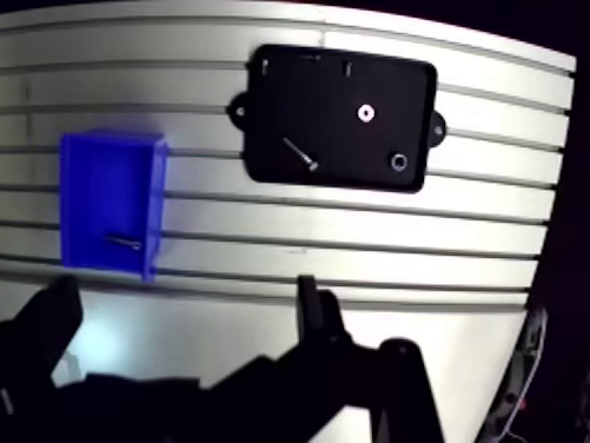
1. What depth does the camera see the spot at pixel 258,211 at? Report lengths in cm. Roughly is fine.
It's about 52 cm away.
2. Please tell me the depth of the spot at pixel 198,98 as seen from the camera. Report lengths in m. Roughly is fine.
Close to 0.47 m.
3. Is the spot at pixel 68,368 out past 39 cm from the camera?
Yes
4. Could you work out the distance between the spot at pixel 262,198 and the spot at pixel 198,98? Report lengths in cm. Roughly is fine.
They're about 13 cm apart.
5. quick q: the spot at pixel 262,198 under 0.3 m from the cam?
No
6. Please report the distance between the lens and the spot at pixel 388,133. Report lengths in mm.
Estimated at 490 mm.
